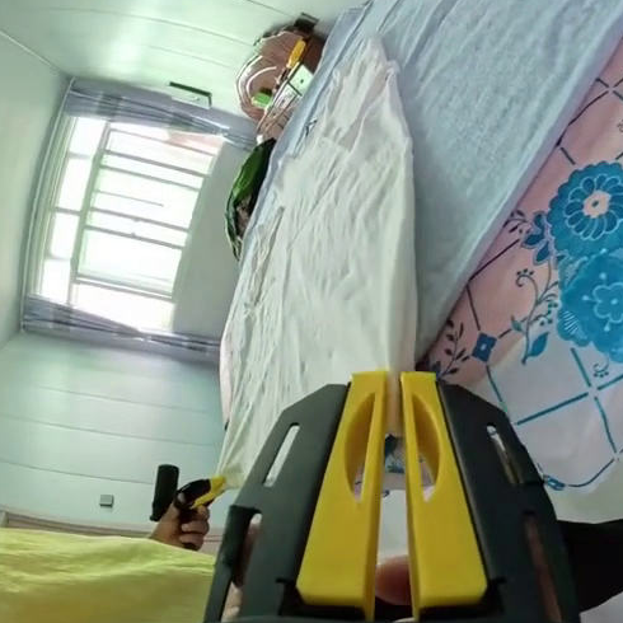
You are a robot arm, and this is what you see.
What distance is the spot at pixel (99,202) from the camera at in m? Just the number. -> 3.84
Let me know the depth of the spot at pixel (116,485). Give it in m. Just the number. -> 2.64
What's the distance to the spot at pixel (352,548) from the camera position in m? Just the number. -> 0.06
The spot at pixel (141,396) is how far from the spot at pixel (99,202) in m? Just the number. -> 2.25
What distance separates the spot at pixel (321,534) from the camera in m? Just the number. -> 0.06
